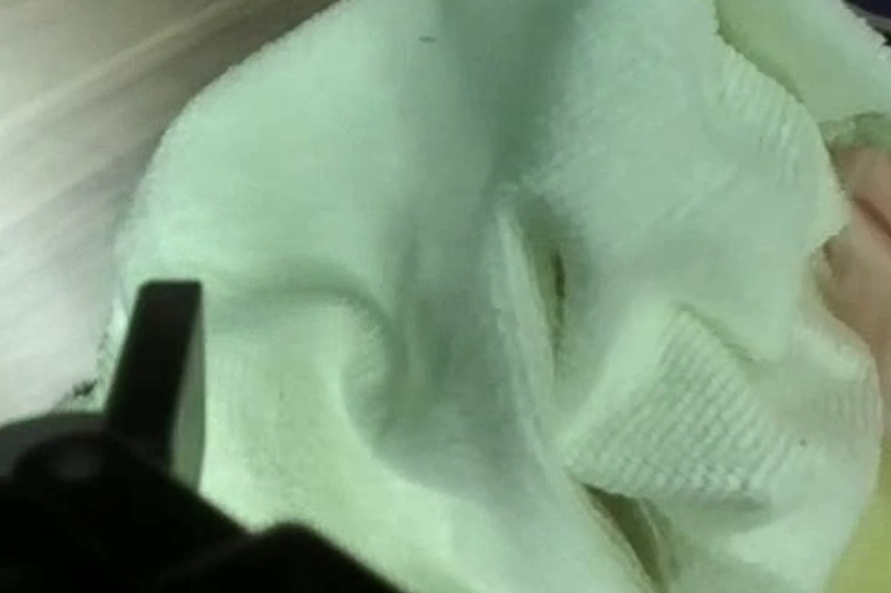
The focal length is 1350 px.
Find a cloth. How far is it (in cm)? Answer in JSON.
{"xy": [494, 198], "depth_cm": 21.5}
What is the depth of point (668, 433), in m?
0.213
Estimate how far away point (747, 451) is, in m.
0.214
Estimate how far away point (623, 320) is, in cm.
21.1
